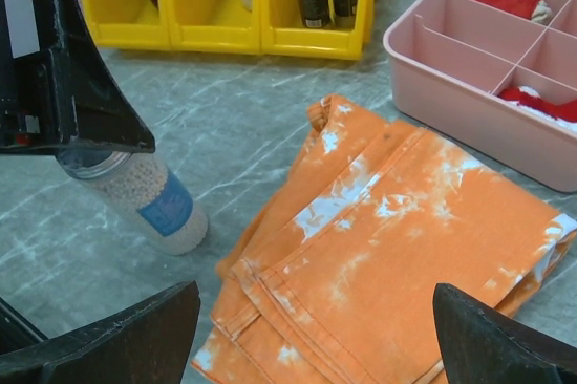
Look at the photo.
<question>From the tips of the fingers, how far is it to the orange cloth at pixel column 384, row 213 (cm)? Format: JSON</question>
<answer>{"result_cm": 23.2}</answer>
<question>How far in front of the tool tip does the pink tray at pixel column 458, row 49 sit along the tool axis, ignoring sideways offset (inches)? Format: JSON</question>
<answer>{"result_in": 12.9}</answer>
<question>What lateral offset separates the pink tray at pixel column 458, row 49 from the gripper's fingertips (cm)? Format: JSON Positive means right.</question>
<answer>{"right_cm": 13.2}</answer>
